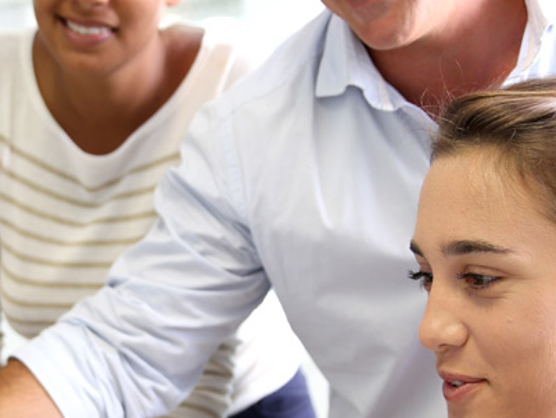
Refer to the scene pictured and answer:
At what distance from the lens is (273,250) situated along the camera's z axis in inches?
54.7

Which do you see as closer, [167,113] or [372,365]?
[372,365]

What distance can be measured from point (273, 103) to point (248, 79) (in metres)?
0.07

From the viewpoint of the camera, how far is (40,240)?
1692 mm

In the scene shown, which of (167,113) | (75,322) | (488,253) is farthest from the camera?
(167,113)

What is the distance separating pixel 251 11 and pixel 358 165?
4613 mm

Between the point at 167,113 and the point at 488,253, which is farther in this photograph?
the point at 167,113

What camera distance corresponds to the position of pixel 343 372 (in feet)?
4.57

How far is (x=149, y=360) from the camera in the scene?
1.37m

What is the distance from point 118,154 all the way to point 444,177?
70cm

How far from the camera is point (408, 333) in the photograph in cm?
133

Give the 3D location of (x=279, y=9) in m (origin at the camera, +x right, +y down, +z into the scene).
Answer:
(0.00, -0.95, 5.84)

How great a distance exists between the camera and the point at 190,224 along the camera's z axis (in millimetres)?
1423

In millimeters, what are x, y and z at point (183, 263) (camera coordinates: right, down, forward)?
(-111, 63, 1401)

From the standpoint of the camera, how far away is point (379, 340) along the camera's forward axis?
53.1 inches

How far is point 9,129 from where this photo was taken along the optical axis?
172 cm

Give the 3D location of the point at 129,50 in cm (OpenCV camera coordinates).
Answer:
(-20, -21, 161)

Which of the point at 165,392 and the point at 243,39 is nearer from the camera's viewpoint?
the point at 165,392

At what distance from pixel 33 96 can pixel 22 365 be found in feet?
1.86

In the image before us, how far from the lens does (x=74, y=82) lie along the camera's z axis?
1683 millimetres

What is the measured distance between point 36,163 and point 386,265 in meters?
0.60

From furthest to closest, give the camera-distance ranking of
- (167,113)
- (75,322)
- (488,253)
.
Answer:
1. (167,113)
2. (75,322)
3. (488,253)

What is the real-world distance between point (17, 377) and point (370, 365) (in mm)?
400
